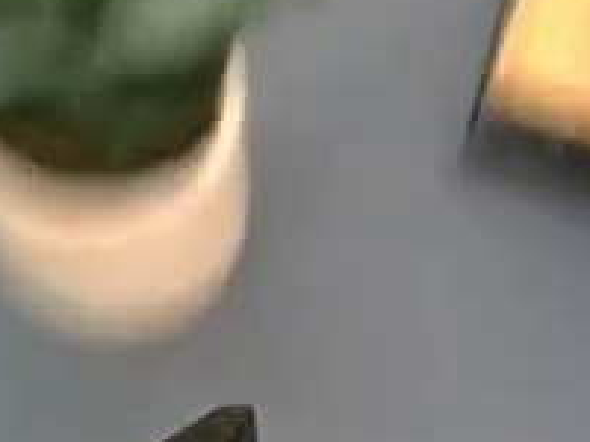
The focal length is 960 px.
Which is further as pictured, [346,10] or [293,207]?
[346,10]

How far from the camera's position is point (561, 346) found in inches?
14.01

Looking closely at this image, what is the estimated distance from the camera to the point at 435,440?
0.334 metres

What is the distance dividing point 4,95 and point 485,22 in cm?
24.3

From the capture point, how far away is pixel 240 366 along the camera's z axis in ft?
1.138

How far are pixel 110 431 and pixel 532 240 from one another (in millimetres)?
178

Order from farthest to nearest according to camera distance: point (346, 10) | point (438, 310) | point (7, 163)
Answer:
point (346, 10), point (438, 310), point (7, 163)

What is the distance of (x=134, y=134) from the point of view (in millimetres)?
306

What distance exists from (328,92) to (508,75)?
0.082 metres

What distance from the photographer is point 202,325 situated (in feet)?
1.165

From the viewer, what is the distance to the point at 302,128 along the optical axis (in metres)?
0.405

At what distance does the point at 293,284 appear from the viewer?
0.365 m

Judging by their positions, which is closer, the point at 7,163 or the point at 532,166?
the point at 7,163

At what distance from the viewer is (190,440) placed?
96 mm

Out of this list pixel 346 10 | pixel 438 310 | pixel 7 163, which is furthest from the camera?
pixel 346 10

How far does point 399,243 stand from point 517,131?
2.71 inches

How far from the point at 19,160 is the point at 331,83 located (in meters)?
0.150

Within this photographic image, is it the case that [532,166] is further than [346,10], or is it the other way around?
[346,10]

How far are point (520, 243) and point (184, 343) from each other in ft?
0.454

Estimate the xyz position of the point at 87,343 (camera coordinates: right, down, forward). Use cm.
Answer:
(-7.3, 4.4, 35.0)

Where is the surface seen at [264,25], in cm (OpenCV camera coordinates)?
(-1.2, -8.6, 43.5)

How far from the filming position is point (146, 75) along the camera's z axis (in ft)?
0.870

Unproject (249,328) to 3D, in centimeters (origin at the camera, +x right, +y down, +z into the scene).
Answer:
(-1.6, 4.0, 35.5)
